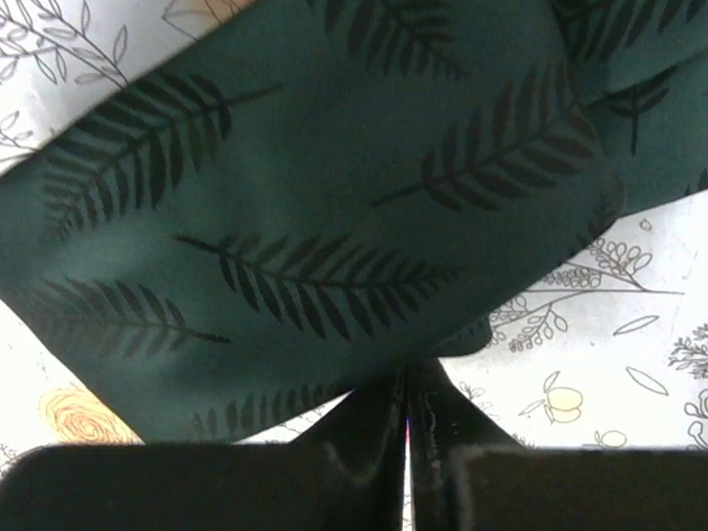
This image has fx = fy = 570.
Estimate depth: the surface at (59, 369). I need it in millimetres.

Roughly 192 mm.

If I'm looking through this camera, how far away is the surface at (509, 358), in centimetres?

Roughly 14.4 cm.

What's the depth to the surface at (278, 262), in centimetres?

Roughly 9.0 cm.

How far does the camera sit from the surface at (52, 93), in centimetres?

Roughly 13.7 cm.

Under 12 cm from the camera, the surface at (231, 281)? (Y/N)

Y.

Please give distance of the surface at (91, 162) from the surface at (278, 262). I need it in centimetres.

Roughly 3.2 cm.

